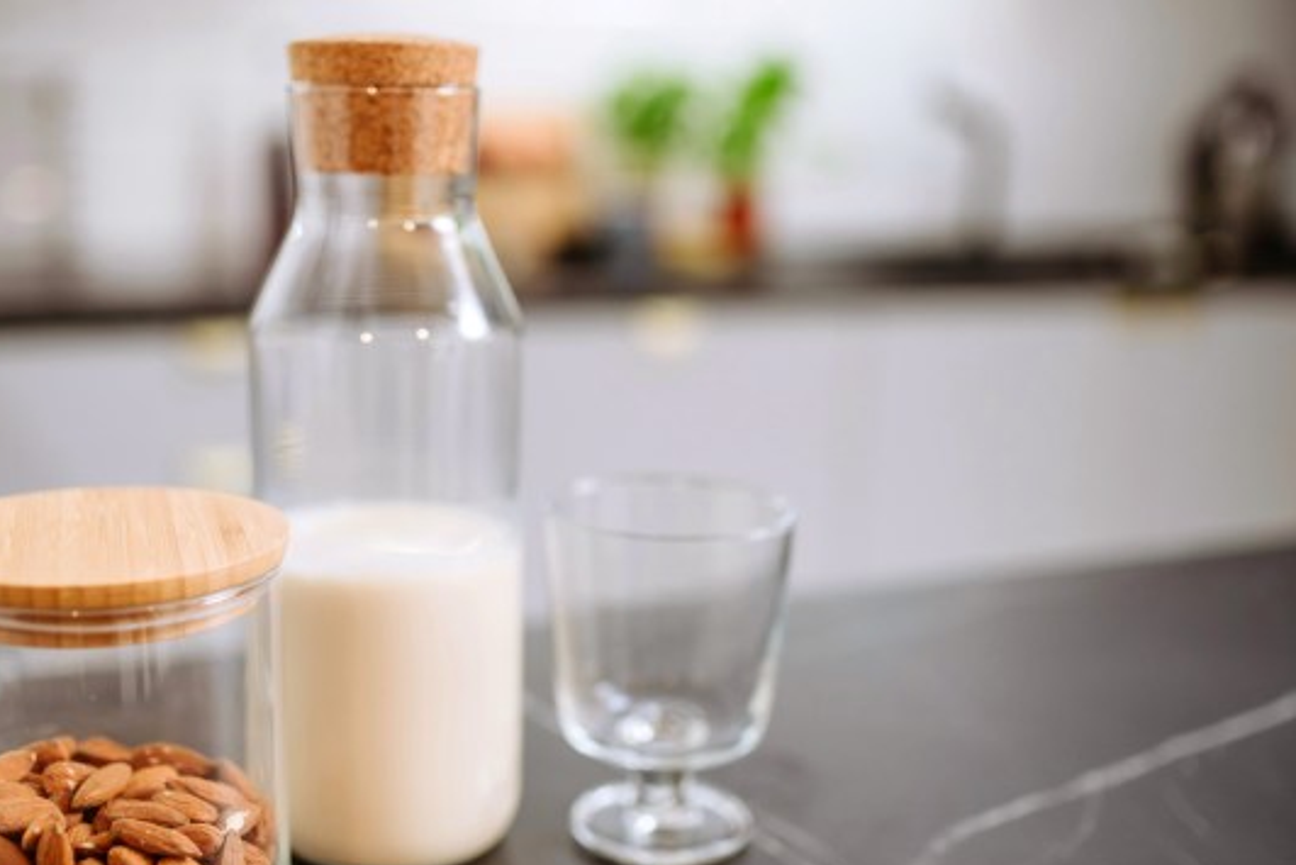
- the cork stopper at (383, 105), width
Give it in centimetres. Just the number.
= 5.6
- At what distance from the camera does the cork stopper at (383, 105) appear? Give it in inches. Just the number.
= 30.5
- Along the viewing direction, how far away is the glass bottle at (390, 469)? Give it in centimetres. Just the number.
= 84.0
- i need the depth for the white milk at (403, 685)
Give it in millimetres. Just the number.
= 798
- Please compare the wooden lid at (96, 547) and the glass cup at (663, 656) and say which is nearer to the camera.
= wooden lid
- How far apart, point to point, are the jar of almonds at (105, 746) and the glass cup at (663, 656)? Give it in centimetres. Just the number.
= 20.0
